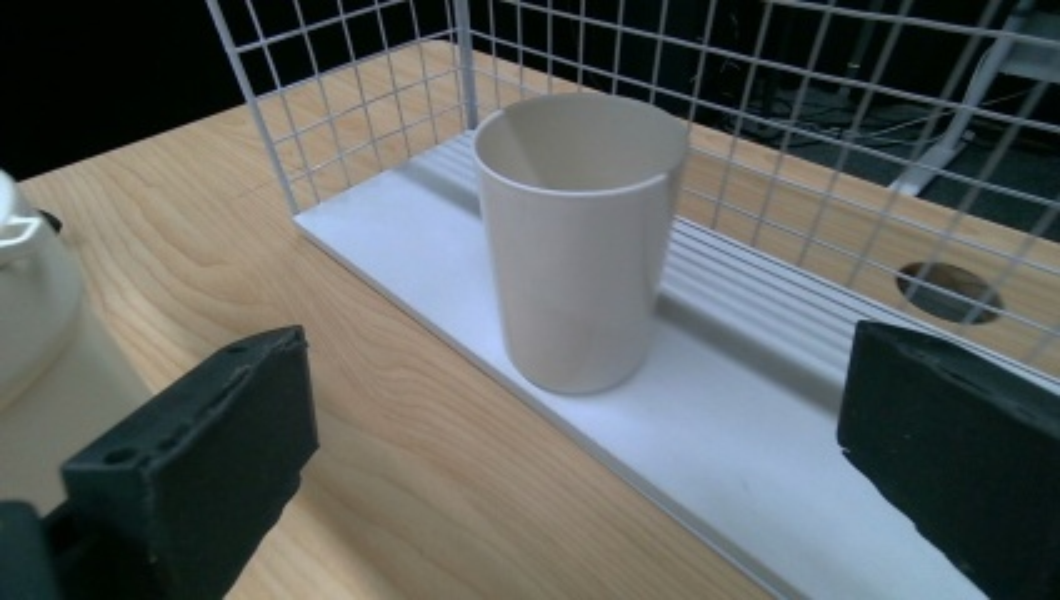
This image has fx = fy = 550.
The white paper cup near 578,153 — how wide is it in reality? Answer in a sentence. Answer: The width of the white paper cup near 578,153 is 6.1 cm.
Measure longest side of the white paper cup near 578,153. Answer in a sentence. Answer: The estimated length of the white paper cup near 578,153 is 11.6 cm.
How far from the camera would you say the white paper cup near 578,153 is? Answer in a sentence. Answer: In camera coordinates, the white paper cup near 578,153 has a depth of 21.9 cm.
